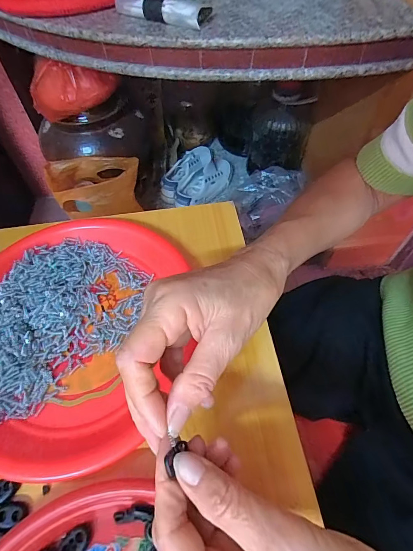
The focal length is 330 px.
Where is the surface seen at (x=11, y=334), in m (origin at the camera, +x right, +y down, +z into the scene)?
(-0.176, 0.051, 0.294)

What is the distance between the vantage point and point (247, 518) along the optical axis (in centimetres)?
16.6

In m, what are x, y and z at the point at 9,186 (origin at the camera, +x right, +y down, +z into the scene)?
(-0.620, -0.281, 0.976)

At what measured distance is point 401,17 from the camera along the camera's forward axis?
1.475ft

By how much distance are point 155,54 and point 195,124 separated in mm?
570

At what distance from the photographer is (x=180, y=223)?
1.247 ft

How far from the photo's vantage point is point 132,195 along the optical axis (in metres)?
0.742

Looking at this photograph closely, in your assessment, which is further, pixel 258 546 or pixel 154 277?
pixel 154 277

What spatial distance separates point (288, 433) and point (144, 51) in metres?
0.523

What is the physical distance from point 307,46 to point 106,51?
0.310 metres

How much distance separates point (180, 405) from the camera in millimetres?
191

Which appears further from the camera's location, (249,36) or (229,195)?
(229,195)

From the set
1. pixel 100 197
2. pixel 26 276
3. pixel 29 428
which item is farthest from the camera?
pixel 100 197

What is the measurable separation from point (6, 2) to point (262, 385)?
2.164ft

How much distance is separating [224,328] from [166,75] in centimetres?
46.2

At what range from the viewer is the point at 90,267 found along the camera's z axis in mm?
344

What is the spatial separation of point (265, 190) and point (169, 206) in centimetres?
30.6

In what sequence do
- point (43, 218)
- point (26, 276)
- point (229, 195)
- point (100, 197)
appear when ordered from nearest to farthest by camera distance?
point (26, 276) → point (100, 197) → point (229, 195) → point (43, 218)

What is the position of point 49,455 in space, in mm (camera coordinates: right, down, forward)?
(-114, 128, 246)

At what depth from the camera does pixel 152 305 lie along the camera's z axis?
19.4cm

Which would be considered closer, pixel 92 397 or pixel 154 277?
pixel 92 397

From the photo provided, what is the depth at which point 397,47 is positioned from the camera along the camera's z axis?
1.515 feet

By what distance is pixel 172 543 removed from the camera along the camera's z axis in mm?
170
